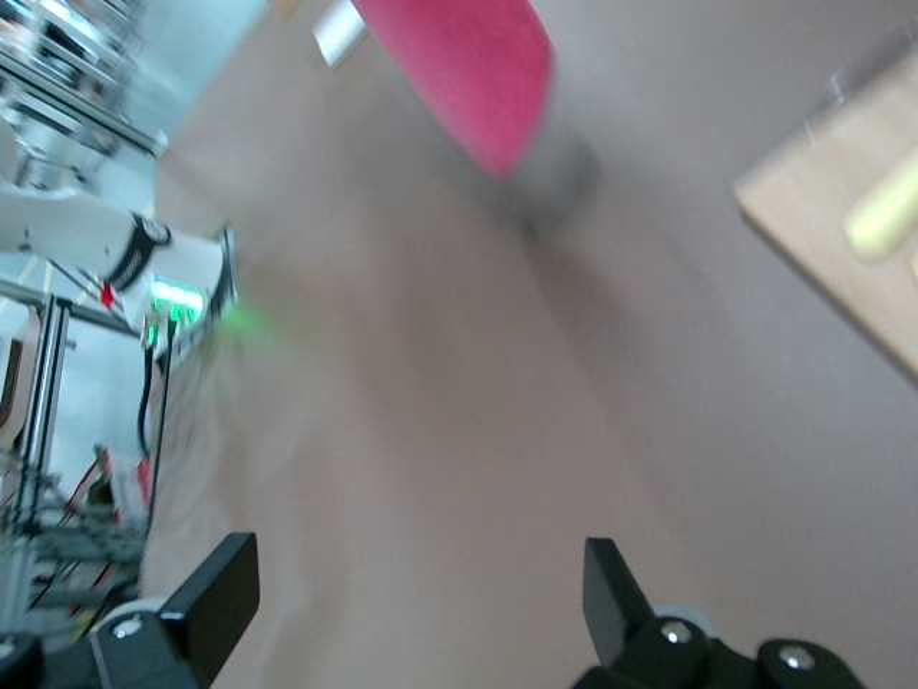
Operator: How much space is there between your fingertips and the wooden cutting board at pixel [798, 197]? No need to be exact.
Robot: Around 15 inches.
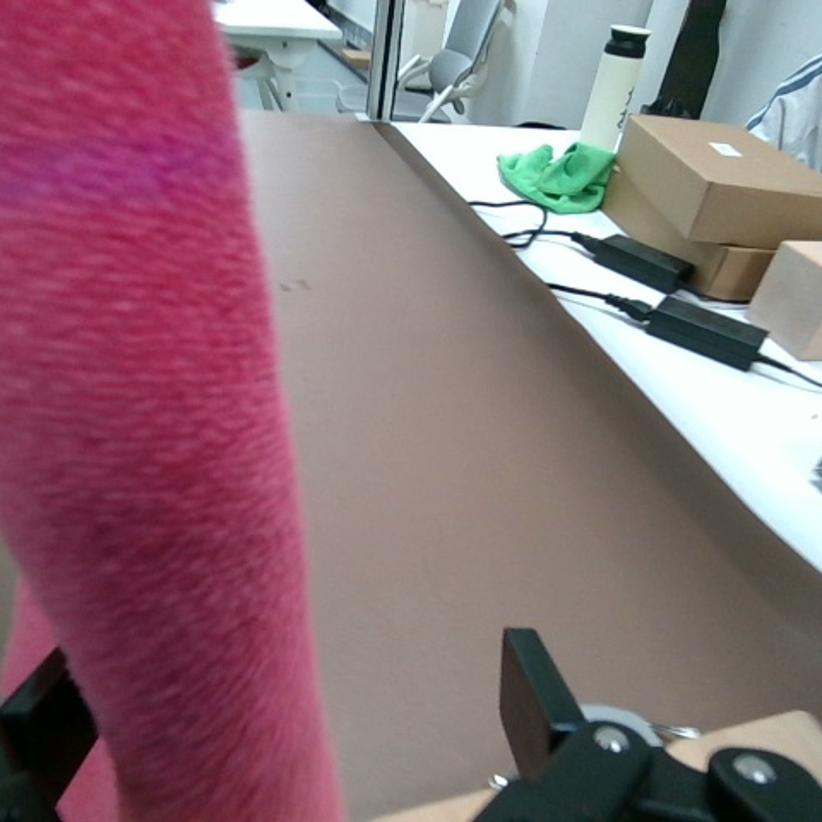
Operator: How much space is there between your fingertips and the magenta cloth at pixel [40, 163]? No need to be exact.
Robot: Around 5 inches.
